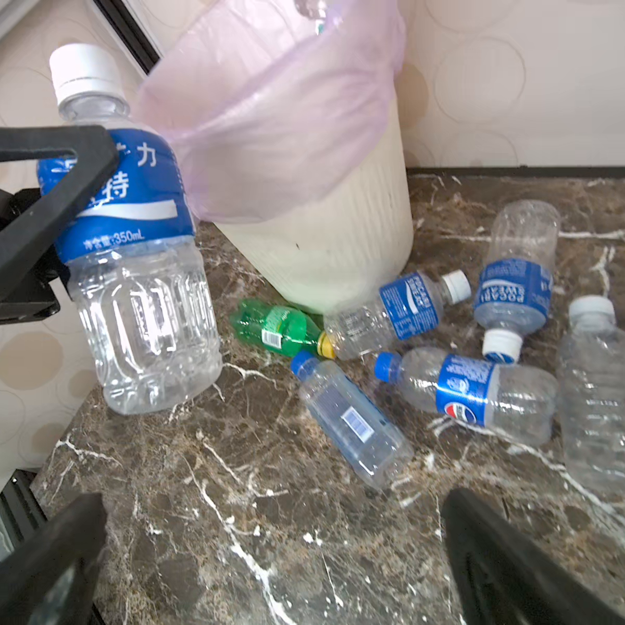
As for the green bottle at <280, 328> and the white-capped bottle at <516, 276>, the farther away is the green bottle.
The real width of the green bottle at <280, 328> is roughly 5.7 cm.
